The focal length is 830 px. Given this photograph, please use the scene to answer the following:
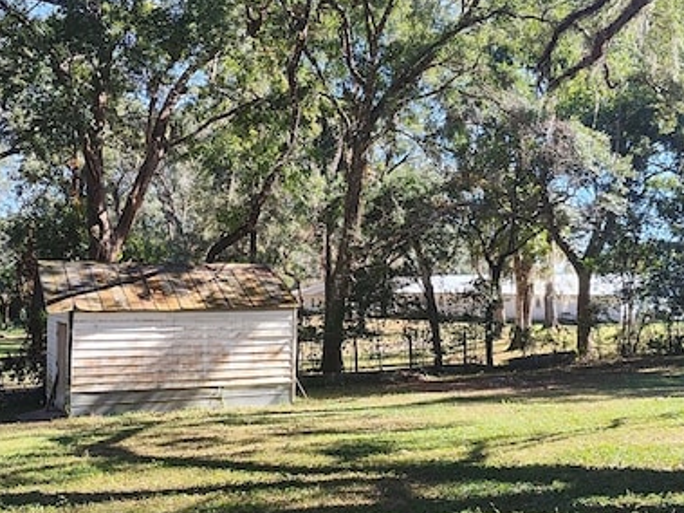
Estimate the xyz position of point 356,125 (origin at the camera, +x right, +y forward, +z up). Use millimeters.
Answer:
(365, 20922, 3314)

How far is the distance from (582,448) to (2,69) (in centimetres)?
1219

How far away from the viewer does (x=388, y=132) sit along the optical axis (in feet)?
73.8

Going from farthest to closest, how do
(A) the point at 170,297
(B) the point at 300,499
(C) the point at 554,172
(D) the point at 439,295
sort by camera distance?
1. (D) the point at 439,295
2. (C) the point at 554,172
3. (A) the point at 170,297
4. (B) the point at 300,499

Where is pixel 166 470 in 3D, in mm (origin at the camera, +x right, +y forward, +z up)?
(-1812, 8523, -2214)

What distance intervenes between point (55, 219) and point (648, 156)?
17092 mm

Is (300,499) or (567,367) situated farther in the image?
(567,367)

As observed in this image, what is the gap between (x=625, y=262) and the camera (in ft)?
81.8

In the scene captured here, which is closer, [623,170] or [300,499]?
[300,499]

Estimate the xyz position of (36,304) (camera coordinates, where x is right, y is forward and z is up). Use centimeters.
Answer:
(-660, 1783, -104)

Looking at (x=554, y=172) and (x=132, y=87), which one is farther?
(x=554, y=172)

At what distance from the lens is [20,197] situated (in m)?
24.0

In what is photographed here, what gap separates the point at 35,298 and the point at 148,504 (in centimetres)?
1238

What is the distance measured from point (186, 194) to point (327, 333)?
18212 millimetres

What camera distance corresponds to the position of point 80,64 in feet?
52.1

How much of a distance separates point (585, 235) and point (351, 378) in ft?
32.9

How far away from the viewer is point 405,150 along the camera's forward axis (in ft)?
84.2

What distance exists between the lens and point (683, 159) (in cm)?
2284

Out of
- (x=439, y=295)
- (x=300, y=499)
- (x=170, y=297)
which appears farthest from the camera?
(x=439, y=295)

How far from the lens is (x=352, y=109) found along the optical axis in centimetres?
2171

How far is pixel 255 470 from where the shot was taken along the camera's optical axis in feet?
27.1

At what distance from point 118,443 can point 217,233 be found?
23716 millimetres

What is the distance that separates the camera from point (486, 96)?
64.4 ft
